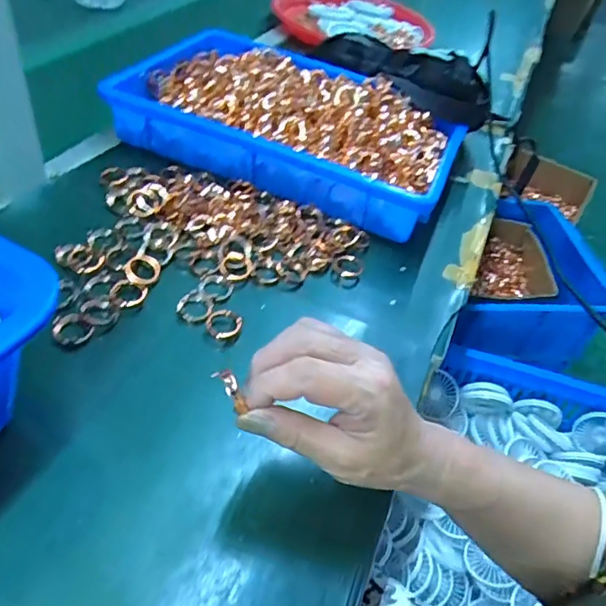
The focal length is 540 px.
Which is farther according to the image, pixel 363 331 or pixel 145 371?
pixel 363 331

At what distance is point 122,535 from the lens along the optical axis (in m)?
0.31

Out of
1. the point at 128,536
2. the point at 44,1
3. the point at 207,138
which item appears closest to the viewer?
the point at 128,536

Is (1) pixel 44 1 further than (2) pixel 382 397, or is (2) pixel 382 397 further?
(1) pixel 44 1

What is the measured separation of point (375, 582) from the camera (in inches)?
20.58

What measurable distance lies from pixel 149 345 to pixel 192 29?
42.87 inches

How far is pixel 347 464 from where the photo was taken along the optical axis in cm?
27.8

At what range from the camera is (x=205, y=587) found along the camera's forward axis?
0.30m

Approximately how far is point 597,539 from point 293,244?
12.63 inches

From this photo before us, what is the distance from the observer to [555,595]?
1.098 ft

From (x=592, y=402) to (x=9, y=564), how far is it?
88.5 centimetres

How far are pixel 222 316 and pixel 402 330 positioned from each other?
0.504 ft

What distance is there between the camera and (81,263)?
0.44m

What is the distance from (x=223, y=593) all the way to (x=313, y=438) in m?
0.11

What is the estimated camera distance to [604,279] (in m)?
1.22

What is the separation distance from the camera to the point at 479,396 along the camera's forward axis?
91.7 cm

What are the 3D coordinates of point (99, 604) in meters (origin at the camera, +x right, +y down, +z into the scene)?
(-0.109, 0.162, 0.288)

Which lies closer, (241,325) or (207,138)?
(241,325)

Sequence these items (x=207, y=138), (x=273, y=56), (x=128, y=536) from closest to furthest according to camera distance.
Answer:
1. (x=128, y=536)
2. (x=207, y=138)
3. (x=273, y=56)

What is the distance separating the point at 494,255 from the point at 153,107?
105.5 centimetres

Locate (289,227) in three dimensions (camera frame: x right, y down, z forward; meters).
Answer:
(-0.012, -0.071, 0.504)

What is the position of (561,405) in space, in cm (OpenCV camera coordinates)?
(44.1, 17.5, 91.6)

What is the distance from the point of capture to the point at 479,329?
1176 mm
